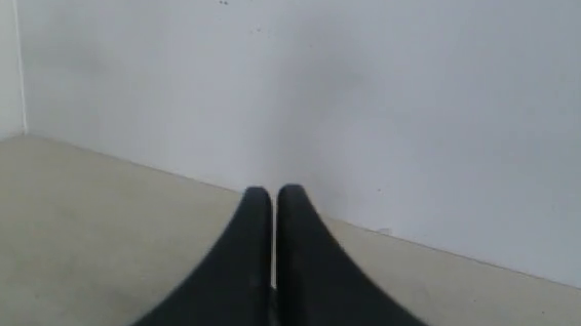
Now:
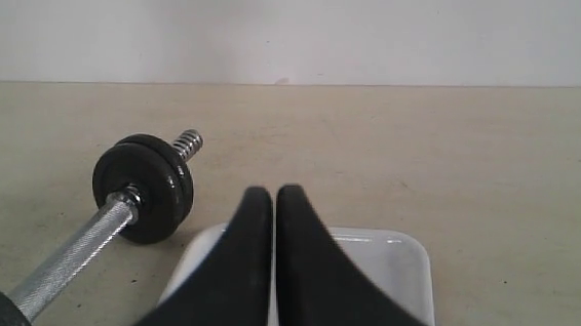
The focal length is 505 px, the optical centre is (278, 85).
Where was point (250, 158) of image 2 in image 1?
hidden
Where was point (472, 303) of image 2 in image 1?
out of view
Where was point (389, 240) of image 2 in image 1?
out of view
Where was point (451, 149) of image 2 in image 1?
out of view
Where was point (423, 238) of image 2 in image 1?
out of view
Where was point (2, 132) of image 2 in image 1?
[125, 217]
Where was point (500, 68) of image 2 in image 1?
out of view
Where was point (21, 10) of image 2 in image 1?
[164, 108]
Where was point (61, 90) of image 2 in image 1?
[178, 183]
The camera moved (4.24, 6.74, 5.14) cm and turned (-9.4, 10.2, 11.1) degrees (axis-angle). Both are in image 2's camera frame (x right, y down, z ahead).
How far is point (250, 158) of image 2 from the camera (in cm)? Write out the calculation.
Match in image 1: hidden, so can't triangulate
Depth by eye ≈ 57.9 cm
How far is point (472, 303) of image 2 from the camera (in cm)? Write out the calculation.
Match in image 1: out of view, so can't triangulate
Depth by eye ≈ 36.1 cm
